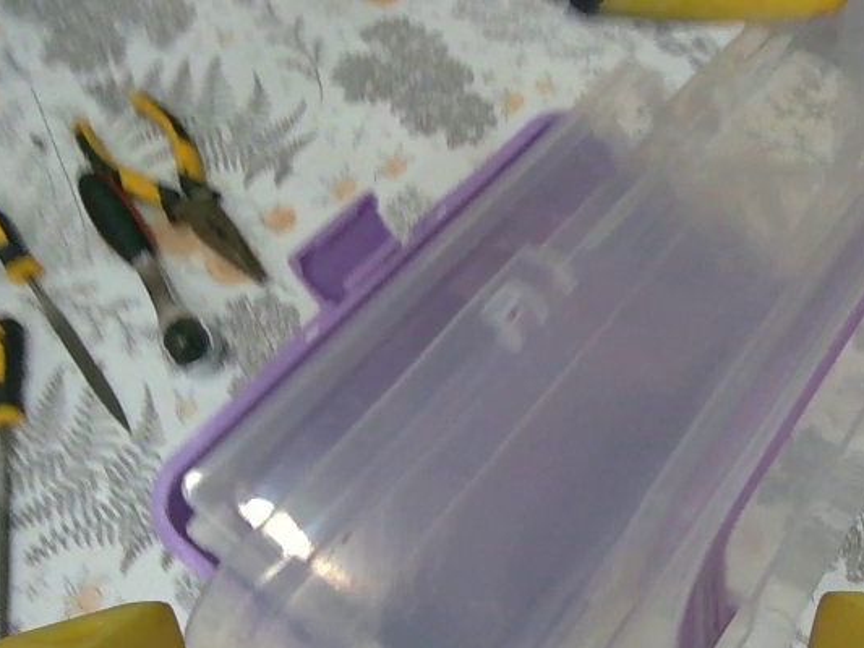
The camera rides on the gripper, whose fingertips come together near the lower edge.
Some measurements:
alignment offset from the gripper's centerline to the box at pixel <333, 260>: 67 millimetres left, then 7 millimetres up.
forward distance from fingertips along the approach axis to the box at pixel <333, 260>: 200 millimetres.
